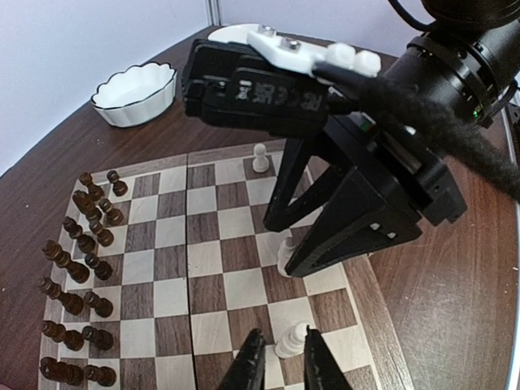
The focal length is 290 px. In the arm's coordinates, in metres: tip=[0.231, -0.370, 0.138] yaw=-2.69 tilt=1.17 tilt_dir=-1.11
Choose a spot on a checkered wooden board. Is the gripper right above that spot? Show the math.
Checkered wooden board: at (196, 281)
Going straight down, the gripper lands at: (289, 374)
Gap right in the picture ~ -0.071 m
Gap up in the picture ~ 0.068 m
Picture right, in the arm's axes = (cos(yaw), sin(yaw)) = (cos(-2.69), sin(-2.69)) = (-0.900, -0.436)
Picture up, in the arm's axes = (-sin(yaw), cos(yaw)) = (0.436, -0.900)
Move = gap right * picture right + gap up * picture up = -0.071 * (-0.900, -0.436) + 0.068 * (0.436, -0.900) = (0.094, -0.030) m
Target = tip + move = (0.231, -0.370) + (0.094, -0.030) = (0.325, -0.400) m
Length of the move = sqrt(0.094**2 + (-0.030)**2) = 0.099 m
Lined up (within 0.02 m)? 0.099 >= 0.02, so no
